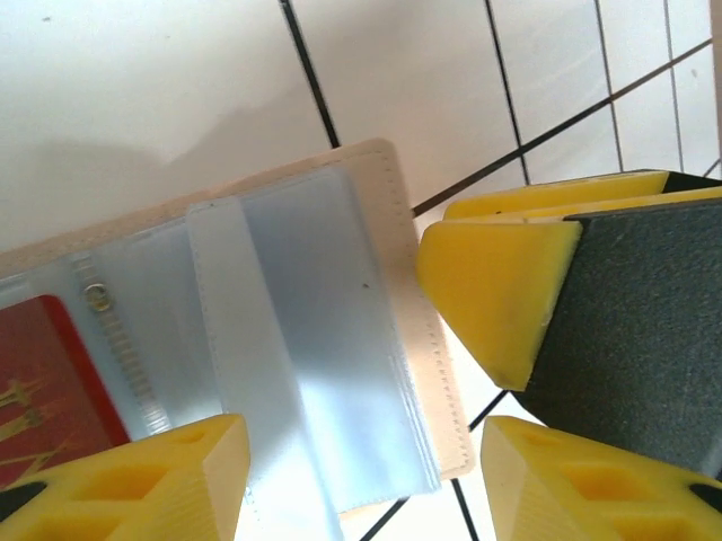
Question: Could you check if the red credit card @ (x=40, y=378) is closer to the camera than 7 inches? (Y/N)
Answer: Y

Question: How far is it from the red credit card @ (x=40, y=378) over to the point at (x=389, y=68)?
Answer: 5.4 inches

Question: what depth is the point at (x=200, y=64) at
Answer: 4.6 inches

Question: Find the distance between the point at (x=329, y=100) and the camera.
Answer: 5.6 inches

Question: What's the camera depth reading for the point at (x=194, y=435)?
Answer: 3.2 inches

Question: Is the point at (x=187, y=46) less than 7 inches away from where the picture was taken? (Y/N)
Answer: Y

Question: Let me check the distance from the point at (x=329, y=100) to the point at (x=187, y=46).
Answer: 1.8 inches

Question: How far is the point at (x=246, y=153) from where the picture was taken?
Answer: 5.0 inches

